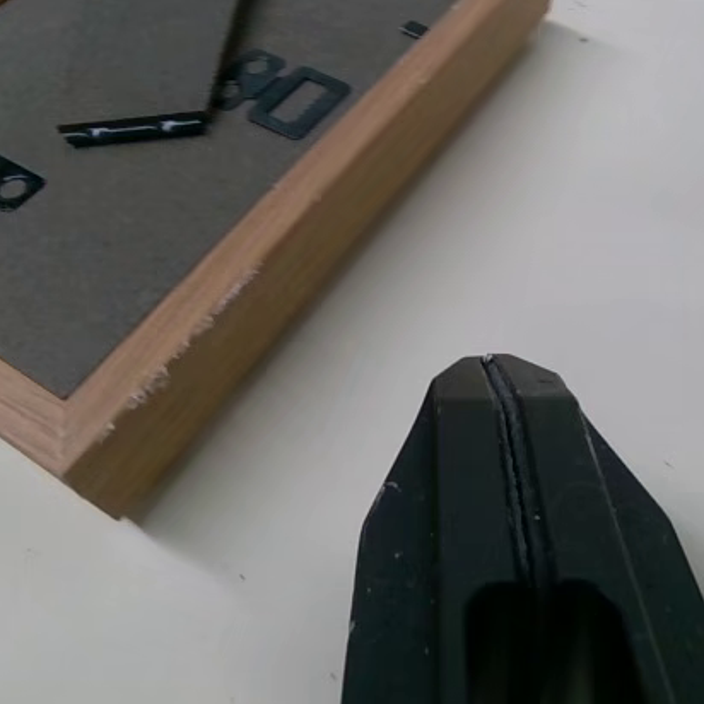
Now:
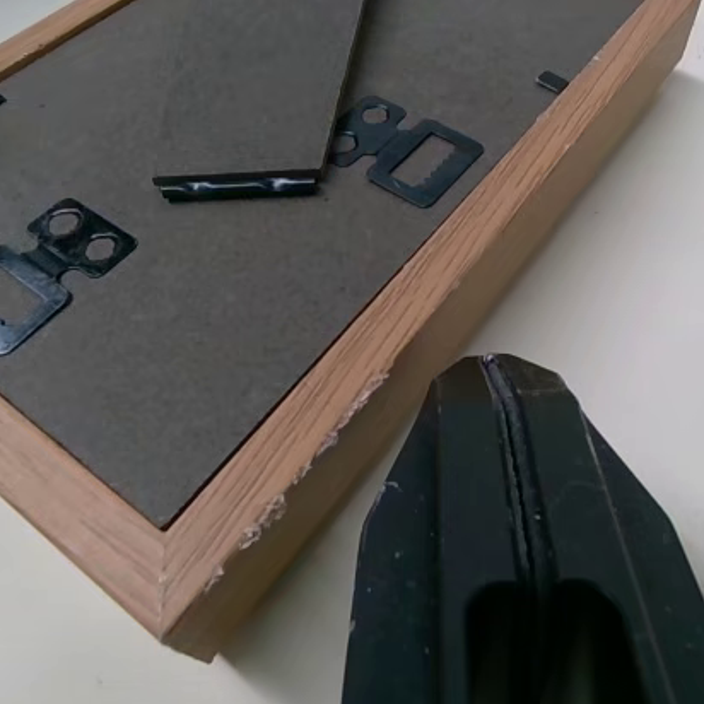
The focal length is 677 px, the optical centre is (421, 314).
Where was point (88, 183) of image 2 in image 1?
[1, 136]
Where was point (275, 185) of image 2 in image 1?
[165, 127]
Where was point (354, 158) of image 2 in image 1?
[237, 102]
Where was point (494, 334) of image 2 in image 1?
[375, 254]
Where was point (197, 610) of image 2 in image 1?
[93, 459]
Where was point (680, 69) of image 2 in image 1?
[550, 19]
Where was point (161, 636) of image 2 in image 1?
[61, 476]
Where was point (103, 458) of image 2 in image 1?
[14, 350]
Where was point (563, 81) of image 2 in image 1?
[424, 28]
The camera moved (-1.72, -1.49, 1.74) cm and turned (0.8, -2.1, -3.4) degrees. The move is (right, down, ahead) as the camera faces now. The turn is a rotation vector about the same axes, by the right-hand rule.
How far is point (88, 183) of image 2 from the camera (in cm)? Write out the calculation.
Same point in image 1: (1, 136)
Lens distortion: small
Corrected for the turn = (1, 136) rotated by (-0.8, 2.1, 3.4) degrees = (47, 127)
Parallax in y = 127 - 183 = -56 px
Pixels from centre = 127 - 314 = -187 px
Depth = (focal length * move down - pixels from centre * move ahead) / parallax = (677 * (-1.49) - (-187) * 1.74) / (-56) = (-1008.73 - (-325.38)) / (-56) = -683.35 / (-56) = 12.2 cm
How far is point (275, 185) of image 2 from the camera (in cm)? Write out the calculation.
Same point in image 1: (165, 127)
Lens distortion: small
Corrected for the turn = (165, 127) rotated by (-0.8, 2.1, 3.4) degrees = (205, 126)
Parallax in x = 205 - 275 = -70 px
Pixels from centre = 205 - 421 = -216 px
Depth = (focal length * move right - pixels from centre * move ahead) / parallax = (677 * (-1.72) - (-216) * 1.74) / (-70) = (-1164.44 - (-375.84)) / (-70) = -788.6 / (-70) = 11.3 cm
